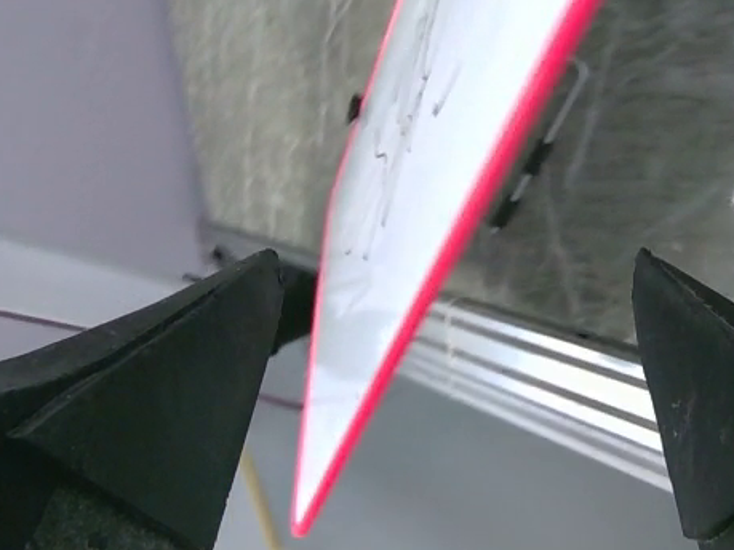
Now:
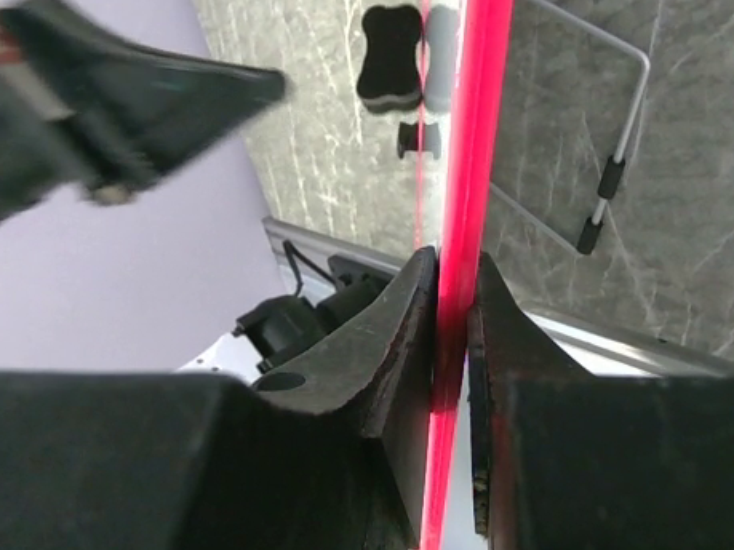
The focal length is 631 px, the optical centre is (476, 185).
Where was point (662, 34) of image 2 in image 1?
[615, 57]
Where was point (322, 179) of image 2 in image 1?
[271, 180]
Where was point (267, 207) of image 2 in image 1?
[205, 208]
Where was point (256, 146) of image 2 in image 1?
[206, 145]
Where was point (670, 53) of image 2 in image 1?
[619, 73]
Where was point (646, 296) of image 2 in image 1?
[575, 289]
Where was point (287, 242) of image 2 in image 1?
[218, 245]
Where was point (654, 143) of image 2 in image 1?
[597, 148]
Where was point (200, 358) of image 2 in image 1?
hidden
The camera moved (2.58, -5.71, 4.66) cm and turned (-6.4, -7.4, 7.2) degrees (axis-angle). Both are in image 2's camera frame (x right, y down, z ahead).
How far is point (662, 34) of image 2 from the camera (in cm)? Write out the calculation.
Match in image 1: (615, 57)
Lens distortion: small
Without the rotation = (615, 57) rotated by (6.4, 7.4, -7.2) degrees = (686, -48)
Shift in y = -48 − 34 = -82 px
Pixels from centre = -48 − 185 = -233 px
Depth = (focal length × move down − pixels from centre × move ahead) ÷ shift = (631 × (-5.71) − (-233) × 4.66) ÷ (-82) = (-3603.01 − (-1085.78)) ÷ (-82) = -2517.23 ÷ (-82) = 30.7 cm
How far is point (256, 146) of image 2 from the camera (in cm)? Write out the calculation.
Match in image 1: (206, 145)
Lens distortion: small
Without the rotation = (206, 145) rotated by (6.4, 7.4, -7.2) degrees = (288, 105)
Shift in y = 105 − 146 = -41 px
Pixels from centre = 105 − 185 = -80 px
Depth = (focal length × move down − pixels from centre × move ahead) ÷ shift = (631 × (-5.71) − (-80) × 4.66) ÷ (-41) = (-3603.01 − (-372.8)) ÷ (-41) = -3230.21 ÷ (-41) = 78.8 cm
